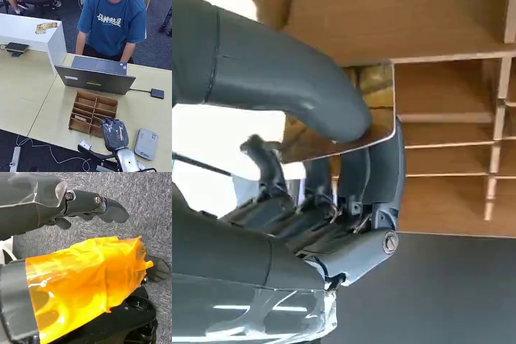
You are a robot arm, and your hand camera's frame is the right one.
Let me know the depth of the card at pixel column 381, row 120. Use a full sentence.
The z-distance from the camera to the card at pixel column 381, row 120 is 12.7 cm.

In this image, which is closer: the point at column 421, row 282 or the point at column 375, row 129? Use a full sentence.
From the camera's viewpoint, the closer of the point at column 421, row 282 and the point at column 375, row 129 is the point at column 375, row 129.

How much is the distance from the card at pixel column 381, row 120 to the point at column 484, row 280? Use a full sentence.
The direct distance between the card at pixel column 381, row 120 and the point at column 484, row 280 works out to 21.0 cm.

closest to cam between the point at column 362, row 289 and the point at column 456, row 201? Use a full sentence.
Measured from the camera, the closer of the point at column 362, row 289 and the point at column 456, row 201 is the point at column 456, row 201.

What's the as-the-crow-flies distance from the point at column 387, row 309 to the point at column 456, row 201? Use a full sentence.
Measured point to point, the point at column 387, row 309 and the point at column 456, row 201 are 12.6 cm apart.

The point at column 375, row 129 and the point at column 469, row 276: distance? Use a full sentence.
In the real scene, the point at column 375, row 129 and the point at column 469, row 276 are separated by 20.6 cm, point to point.

